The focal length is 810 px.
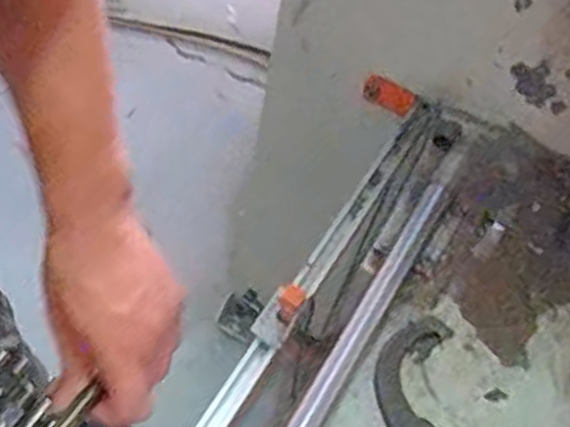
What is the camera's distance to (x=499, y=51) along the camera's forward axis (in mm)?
913

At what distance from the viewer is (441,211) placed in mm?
858

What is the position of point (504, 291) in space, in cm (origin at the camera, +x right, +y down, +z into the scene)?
(21.2, 7.8, 83.1)

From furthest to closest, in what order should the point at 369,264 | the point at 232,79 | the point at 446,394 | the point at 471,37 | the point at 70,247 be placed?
the point at 232,79, the point at 471,37, the point at 369,264, the point at 446,394, the point at 70,247

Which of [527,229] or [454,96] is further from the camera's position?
[454,96]

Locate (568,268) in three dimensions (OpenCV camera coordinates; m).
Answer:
(0.281, 0.056, 0.860)

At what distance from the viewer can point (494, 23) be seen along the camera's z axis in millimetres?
909

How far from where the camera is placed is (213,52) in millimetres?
1966

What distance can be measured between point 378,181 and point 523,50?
0.660 ft

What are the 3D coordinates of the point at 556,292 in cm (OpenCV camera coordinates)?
(26.2, 7.9, 83.8)

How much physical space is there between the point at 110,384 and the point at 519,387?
43.4 centimetres

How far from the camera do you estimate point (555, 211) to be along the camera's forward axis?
918 mm

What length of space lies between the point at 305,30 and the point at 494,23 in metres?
0.241

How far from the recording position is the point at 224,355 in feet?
4.902

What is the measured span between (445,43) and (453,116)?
0.284 ft

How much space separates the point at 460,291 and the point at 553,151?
8.61 inches

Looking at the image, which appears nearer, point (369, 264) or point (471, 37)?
point (369, 264)

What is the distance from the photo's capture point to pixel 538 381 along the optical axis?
78.4cm

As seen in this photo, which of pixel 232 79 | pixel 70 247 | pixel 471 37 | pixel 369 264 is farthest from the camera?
pixel 232 79

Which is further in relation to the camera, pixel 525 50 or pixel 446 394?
pixel 525 50

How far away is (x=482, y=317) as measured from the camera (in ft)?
2.663

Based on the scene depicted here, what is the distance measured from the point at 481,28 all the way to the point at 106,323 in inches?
23.81

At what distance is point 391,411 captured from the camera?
2.444 feet
